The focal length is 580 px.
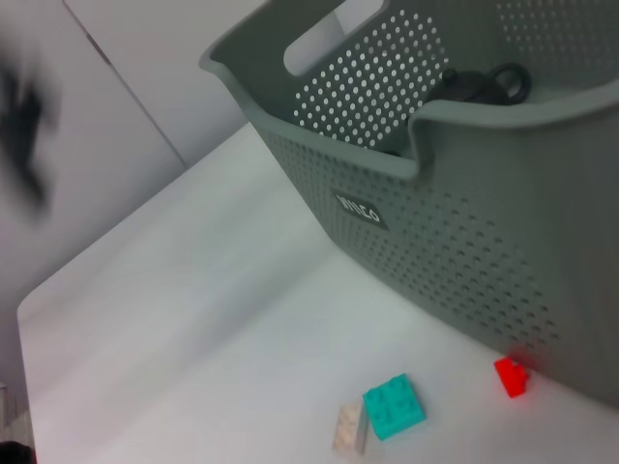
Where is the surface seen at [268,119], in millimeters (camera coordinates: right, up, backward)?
(-30, 75, -380)

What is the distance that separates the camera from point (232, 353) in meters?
0.488

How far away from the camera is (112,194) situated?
842mm

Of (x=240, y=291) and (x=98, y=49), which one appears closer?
(x=240, y=291)

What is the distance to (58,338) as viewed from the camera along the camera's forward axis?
660 millimetres

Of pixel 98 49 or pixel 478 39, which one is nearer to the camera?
pixel 478 39

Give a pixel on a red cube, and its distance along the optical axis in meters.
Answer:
[512,375], 0.333 meters

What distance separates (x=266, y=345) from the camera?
1.557ft

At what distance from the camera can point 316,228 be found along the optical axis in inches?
22.11

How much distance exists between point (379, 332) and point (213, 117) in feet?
1.819

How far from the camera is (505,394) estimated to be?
13.40 inches

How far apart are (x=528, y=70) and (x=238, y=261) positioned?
1.068 feet

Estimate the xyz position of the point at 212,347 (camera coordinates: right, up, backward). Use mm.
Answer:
(-89, -98, -507)

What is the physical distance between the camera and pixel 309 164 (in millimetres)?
379

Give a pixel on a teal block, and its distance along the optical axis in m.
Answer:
(394,407), 0.360 m

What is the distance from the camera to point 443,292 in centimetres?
34.2

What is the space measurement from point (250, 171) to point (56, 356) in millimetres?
301

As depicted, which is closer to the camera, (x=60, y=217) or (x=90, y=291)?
(x=90, y=291)

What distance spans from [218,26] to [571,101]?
74.1cm

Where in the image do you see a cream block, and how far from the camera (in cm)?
[348, 429], 36.8 cm
